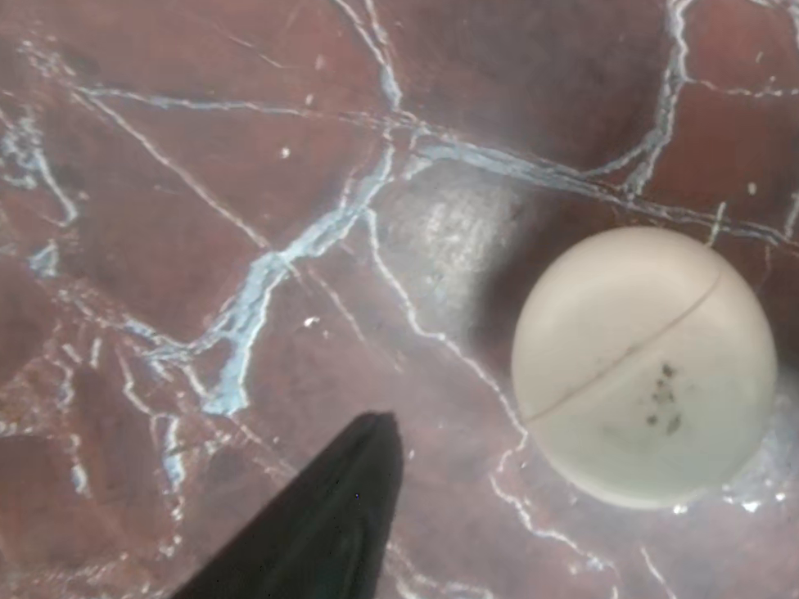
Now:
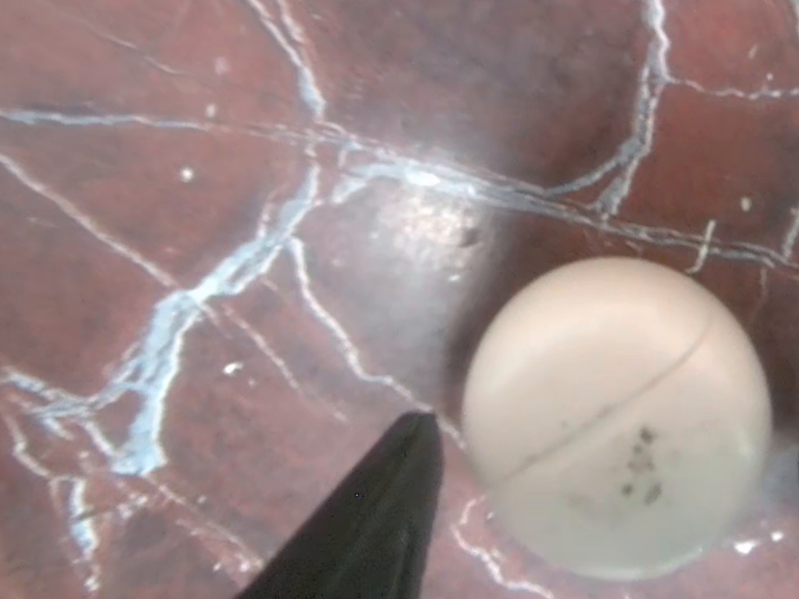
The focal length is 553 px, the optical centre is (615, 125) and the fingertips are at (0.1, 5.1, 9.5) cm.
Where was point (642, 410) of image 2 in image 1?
[664, 348]
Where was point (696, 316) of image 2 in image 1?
[709, 272]
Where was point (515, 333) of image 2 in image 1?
[554, 291]
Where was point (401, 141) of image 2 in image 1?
[462, 127]
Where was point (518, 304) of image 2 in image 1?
[556, 268]
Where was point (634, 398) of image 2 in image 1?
[657, 338]
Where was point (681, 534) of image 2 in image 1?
[696, 468]
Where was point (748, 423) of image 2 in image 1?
[756, 368]
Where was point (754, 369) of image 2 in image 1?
[760, 322]
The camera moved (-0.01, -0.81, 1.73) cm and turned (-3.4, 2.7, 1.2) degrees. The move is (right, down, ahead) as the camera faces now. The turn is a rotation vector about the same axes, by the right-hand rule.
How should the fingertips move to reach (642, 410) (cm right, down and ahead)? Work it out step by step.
In image 1: (664, 348)
Lens distortion: small
Corrected for the turn = (664, 348) rotated by (3.4, -2.7, -1.2) degrees = (641, 309)
Parallax in y = 309 - 410 = -101 px
Pixels from centre = 309 - 125 = 184 px
Depth = (focal length · move down - pixels from centre · move ahead) / parallax = (553 · (-0.81) - 184 · 1.73) / (-101) = (-447.93 - 318.32) / (-101) = -766.25 / (-101) = 7.6 cm
Right of the camera ≈ 0.4 cm
Down from the camera ≈ 3.7 cm
Offset = (right, down, depth) - fingertips = (0.4, 3.7, 7.6) - (0.1, 5.1, 9.5) = (0.3, -1.4, -1.9) cm
Between the fingers? no
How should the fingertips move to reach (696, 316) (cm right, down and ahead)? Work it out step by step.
In image 1: (709, 272)
Lens distortion: small
Corrected for the turn = (709, 272) rotated by (3.4, -2.7, -1.2) degrees = (684, 235)
Parallax in y = 235 - 316 = -81 px
Pixels from centre = 235 - 125 = 110 px
Depth = (focal length · move down - pixels from centre · move ahead) / parallax = (553 · (-0.81) - 110 · 1.73) / (-81) = (-447.93 - 190.3) / (-81) = -638.23 / (-81) = 7.9 cm
Right of the camera ≈ 1.1 cm
Down from the camera ≈ 2.5 cm
Offset = (right, down, depth) - fingertips = (1.1, 2.5, 7.9) - (0.1, 5.1, 9.5) = (1.0, -2.6, -1.6) cm
Between the fingers? no
